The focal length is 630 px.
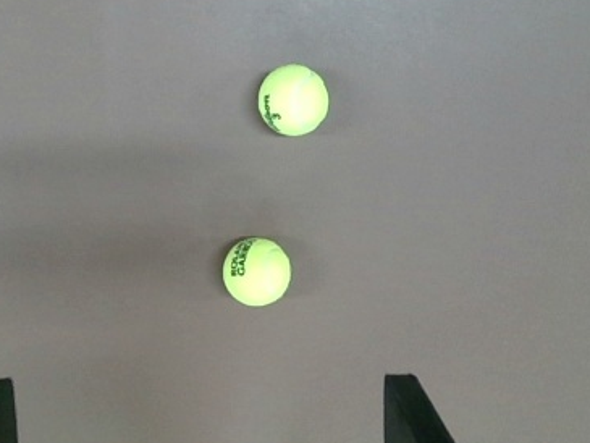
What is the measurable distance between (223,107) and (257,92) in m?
0.037

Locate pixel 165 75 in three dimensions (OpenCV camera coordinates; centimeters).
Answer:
(-12.9, -14.6, 60.8)

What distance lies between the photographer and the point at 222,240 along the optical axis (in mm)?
659

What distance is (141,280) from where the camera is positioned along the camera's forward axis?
662 millimetres

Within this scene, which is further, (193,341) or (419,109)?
(193,341)

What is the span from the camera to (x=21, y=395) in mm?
683

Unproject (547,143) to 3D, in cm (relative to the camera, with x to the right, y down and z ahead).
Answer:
(26.0, -8.3, 66.6)

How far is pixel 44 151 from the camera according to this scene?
0.615 metres

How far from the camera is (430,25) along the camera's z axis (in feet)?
2.038

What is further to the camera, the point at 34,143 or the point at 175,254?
the point at 175,254

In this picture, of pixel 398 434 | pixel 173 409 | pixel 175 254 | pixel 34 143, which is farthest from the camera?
pixel 173 409

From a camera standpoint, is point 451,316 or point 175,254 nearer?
point 175,254

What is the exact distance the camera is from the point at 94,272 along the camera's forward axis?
65.5 centimetres

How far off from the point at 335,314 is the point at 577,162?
300 mm

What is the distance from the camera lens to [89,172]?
62.5 cm

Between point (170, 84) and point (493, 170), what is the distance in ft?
1.134

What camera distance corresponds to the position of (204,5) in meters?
0.594

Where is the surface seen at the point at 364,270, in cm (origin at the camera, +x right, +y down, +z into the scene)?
(7.3, 5.1, 68.4)

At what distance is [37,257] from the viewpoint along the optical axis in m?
0.644

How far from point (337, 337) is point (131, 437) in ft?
0.838

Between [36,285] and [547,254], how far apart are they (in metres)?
0.546

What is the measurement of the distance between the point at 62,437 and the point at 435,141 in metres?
0.520

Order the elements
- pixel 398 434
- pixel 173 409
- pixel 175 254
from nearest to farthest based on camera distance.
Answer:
pixel 398 434
pixel 175 254
pixel 173 409
